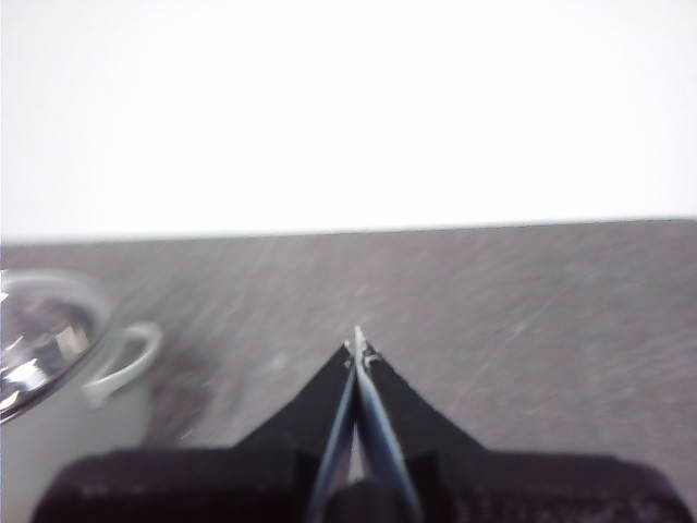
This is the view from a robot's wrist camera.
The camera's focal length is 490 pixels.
Q1. I'd like the distance from the camera to the spot at pixel column 227, row 337. (Unit: mm) No need to be exact.
A1. 586 millimetres

Q2. Is the spot at pixel column 578, row 146 less than 530 millimetres from the camera?
A2. no

Q3. With the spot at pixel column 278, row 316 as zero, what's the depth of the spot at pixel column 344, row 194? (Unit: mm) No need to be exact.
A3. 175 millimetres

Q4. How far does the spot at pixel column 221, row 71 lie from the point of view of this shot? (Unit: mm) No need to be exact.
A4. 715 millimetres

Q5. Check whether the distance from the camera to the spot at pixel column 674, row 128 is below 500 millimetres.
A5. no

Q6. Would you say the spot at pixel column 549, row 436 lies more than 200 millimetres from where the camera is?
A6. yes

Q7. How far apart, point to point, are the spot at pixel column 344, row 194 and the spot at pixel column 674, row 128? (Unit: mm) No need to be exact.
A7. 483 millimetres

